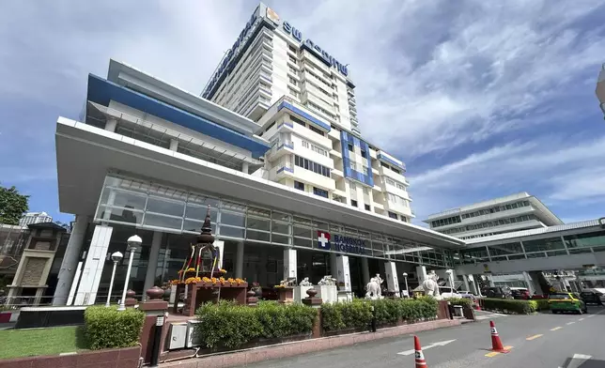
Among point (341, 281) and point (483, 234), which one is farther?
point (483, 234)

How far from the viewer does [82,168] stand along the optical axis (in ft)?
51.3

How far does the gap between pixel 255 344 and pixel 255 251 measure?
21.5m

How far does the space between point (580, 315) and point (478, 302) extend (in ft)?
25.3

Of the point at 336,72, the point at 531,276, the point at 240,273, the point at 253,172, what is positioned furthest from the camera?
the point at 336,72

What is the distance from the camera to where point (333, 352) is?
891 centimetres

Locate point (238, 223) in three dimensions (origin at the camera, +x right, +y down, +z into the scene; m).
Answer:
(-4.55, 2.82, 19.48)

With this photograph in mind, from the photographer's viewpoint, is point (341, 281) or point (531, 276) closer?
point (341, 281)

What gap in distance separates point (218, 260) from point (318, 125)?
28718 mm

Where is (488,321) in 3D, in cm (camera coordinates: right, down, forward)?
(1155, 857, 1716)

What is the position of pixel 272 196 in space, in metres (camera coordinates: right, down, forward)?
(-2.18, 0.93, 20.28)

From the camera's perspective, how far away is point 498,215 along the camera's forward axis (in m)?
62.9

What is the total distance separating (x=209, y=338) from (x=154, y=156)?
10883 mm

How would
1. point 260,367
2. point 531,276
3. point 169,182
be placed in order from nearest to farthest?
point 260,367
point 169,182
point 531,276

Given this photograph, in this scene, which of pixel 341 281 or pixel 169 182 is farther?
pixel 341 281

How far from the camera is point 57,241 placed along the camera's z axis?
2527 centimetres

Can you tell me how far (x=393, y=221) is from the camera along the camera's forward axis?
2753 cm

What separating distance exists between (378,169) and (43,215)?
63.0m

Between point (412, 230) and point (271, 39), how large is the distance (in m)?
39.3

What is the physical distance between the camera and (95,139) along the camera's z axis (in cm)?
1338

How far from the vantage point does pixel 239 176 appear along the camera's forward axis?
57.0 feet

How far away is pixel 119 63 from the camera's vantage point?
870 inches

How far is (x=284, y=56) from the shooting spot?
48.7 metres
